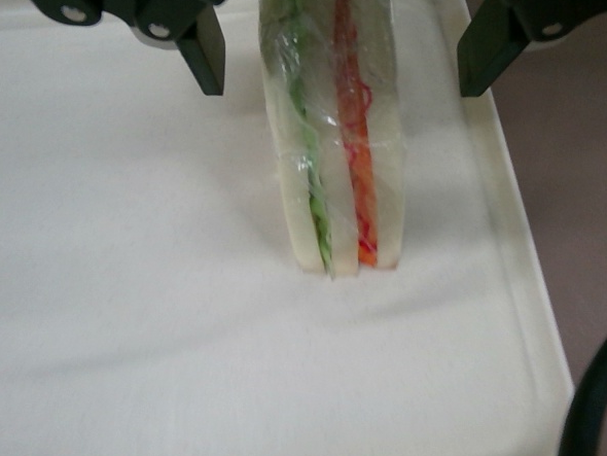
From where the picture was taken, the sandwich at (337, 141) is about 0.14 metres away.
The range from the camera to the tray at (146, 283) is 0.18 metres.
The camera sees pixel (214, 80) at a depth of 0.13 metres.
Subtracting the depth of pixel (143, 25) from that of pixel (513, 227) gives 0.10 metres.
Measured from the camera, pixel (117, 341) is 0.18 metres away.
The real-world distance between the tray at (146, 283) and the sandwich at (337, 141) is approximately 0.11 metres.
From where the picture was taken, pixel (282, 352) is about 0.18 metres away.
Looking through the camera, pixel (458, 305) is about 0.19 metres away.
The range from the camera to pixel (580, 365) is 0.19 metres.
